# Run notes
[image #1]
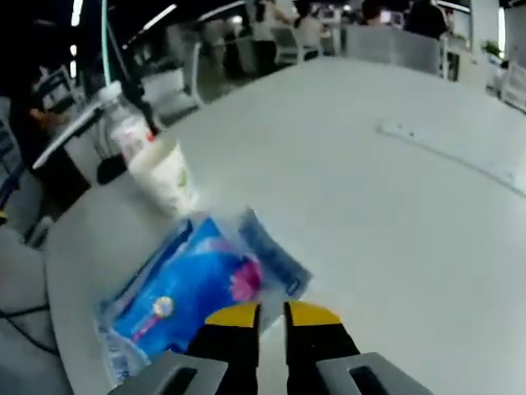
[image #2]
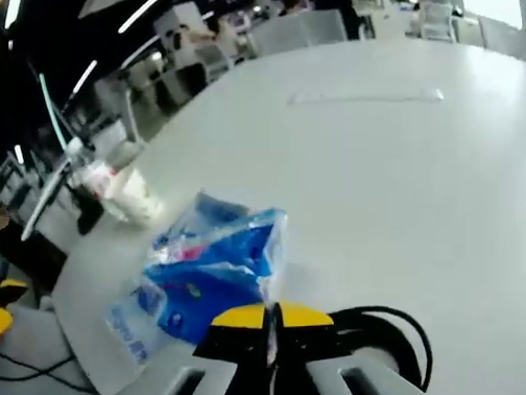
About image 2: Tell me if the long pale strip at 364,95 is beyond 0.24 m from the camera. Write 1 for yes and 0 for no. 1
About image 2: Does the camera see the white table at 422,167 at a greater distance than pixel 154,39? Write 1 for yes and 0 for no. 0
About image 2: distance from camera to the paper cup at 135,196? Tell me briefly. Approximately 0.268 m.
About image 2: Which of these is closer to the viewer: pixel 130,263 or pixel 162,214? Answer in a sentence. It looks like pixel 130,263 is nearer.
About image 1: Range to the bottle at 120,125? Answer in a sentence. That's 0.230 m.
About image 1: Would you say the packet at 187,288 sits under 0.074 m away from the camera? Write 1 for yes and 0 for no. 0
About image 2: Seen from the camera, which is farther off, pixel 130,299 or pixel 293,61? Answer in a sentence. It's pixel 293,61.
